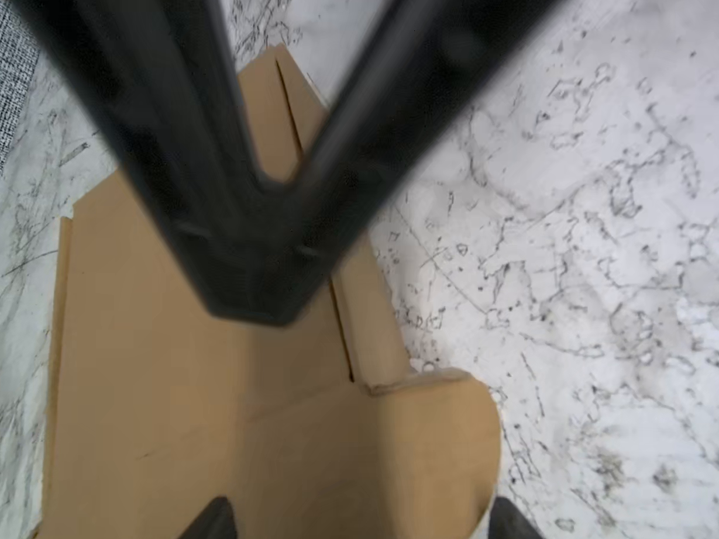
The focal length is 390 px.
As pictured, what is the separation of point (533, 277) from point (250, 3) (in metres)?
0.269

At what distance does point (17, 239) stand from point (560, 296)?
0.432 m

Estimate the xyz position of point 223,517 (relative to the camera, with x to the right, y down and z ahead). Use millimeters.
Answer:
(-30, 52, 84)

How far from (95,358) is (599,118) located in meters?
0.222

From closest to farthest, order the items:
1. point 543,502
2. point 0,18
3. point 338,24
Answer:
point 543,502
point 338,24
point 0,18

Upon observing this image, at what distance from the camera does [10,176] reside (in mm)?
402

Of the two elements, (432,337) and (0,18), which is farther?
(0,18)

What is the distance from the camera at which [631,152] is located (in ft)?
0.474

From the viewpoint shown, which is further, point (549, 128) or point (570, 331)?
point (549, 128)

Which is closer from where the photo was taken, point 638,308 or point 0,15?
point 638,308

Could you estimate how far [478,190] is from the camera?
16.5 cm

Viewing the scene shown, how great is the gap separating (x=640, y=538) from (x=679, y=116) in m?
0.129

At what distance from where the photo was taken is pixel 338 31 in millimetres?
237

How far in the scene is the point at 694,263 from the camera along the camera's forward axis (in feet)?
0.410

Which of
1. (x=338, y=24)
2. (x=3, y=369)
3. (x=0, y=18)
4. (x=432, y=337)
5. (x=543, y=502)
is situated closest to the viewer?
(x=543, y=502)

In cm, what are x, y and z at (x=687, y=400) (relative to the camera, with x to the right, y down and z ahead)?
(9.5, 3.6, 11.4)

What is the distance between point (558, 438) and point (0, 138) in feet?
2.021

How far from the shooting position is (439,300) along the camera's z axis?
15.6cm

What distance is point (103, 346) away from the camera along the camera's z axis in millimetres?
164

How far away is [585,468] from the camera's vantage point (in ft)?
0.389

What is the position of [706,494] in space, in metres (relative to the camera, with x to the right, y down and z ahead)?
(0.094, 0.058, 0.106)

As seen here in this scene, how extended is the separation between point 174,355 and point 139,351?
0.022 m

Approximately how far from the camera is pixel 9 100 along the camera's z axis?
0.475 metres
